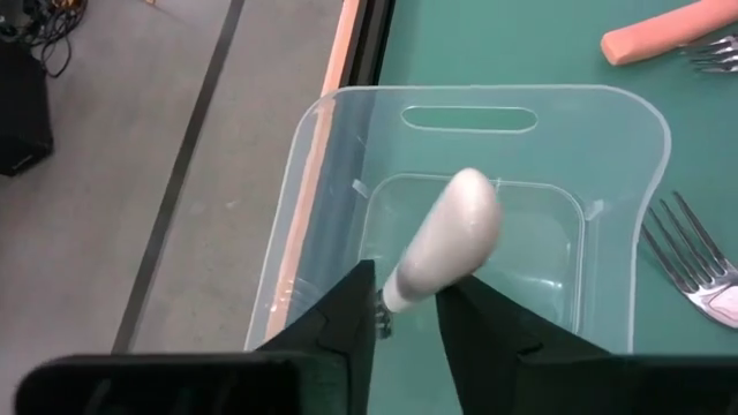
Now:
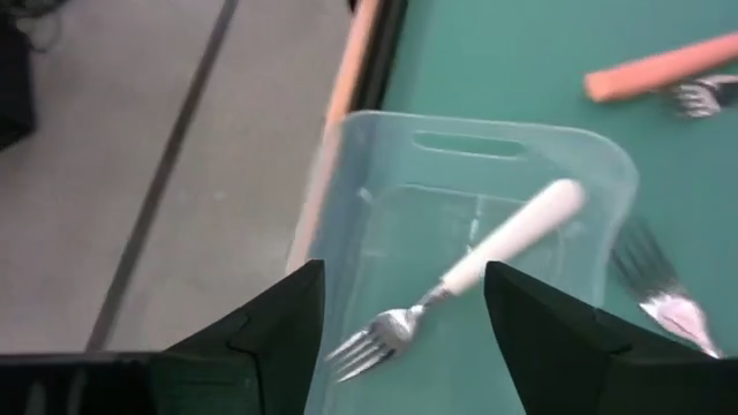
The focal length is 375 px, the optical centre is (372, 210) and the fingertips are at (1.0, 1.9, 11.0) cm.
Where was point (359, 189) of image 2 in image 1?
[352, 181]
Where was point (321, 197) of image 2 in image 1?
[307, 188]
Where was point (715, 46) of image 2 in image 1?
out of view
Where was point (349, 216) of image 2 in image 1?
[344, 212]
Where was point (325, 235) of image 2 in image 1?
[318, 234]
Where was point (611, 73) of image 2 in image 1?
[635, 26]
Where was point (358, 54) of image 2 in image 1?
[346, 37]
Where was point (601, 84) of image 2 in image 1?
[623, 41]
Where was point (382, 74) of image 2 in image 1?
[372, 55]
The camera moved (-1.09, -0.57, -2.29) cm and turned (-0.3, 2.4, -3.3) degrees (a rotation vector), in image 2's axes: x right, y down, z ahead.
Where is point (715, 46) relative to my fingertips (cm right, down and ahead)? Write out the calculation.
Same point in image 1: out of view, so can't triangulate
Depth ~ 21.1 cm
Right of the camera ~ 19.5 cm
Down from the camera ~ -9.3 cm
Offset = (right, down, depth) - fingertips = (19.5, -9.3, 21.1) - (1.0, 1.9, 11.0) = (18.5, -11.2, 10.1) cm
If I closed now, would that point be between the fingertips? no
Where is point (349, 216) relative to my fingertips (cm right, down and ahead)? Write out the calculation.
Same point in image 1: (344, 212)
Lens distortion: small
With the camera's turn undone = (344, 212) rotated by (0.3, -2.4, 3.3) degrees = (328, 208)
Shift in x = 328 - 349 = -21 px
Pixels from centre = 328 - 372 = -44 px
Depth = (focal length * move right - pixels from centre * move ahead) / shift = (375 * (-1.09) - (-44) * (-2.29)) / (-21) = (-408.75 - 100.76) / (-21) = -509.51 / (-21) = 24.3 cm
Right of the camera = (x - centre x) * depth / focal length = (349 - 372) * 24.3 / 375 = -1.5 cm
Down from the camera = (y - centre y) * depth / focal length = (216 - 210) * 24.3 / 375 = 0.4 cm
Offset = (right, down, depth) - fingertips = (-1.5, 0.4, 24.3) - (1.0, 1.9, 11.0) = (-2.5, -1.5, 13.3) cm
If I closed now, would that point be between the fingertips? no
